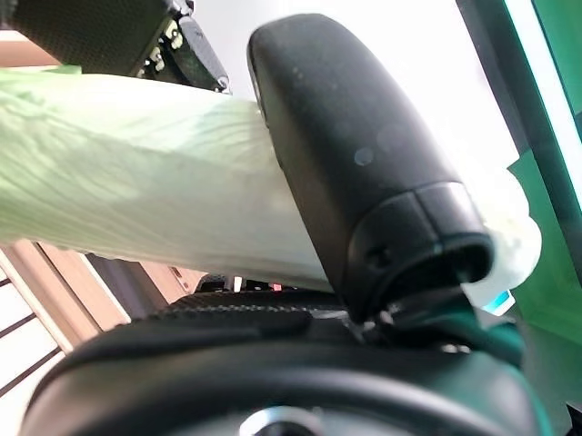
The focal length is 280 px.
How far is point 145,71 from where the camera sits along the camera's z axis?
16.8cm

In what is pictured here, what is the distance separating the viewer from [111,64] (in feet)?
0.545

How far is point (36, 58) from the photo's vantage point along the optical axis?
45.5 centimetres

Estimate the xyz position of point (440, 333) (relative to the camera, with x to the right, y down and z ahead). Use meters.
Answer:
(0.031, 0.024, 0.055)

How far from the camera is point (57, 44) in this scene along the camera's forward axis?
16.1 centimetres

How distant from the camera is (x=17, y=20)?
6.00 inches

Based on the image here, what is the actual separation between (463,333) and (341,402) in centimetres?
2.8

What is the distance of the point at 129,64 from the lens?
165 mm

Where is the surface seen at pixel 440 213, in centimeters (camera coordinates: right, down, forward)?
(2.9, 0.0, 5.2)

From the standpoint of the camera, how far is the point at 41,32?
0.510 feet

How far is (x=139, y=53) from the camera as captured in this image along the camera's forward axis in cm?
15.9

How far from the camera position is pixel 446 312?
5.4 centimetres

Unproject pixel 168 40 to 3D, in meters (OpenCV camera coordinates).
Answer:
(-0.067, -0.098, 0.157)
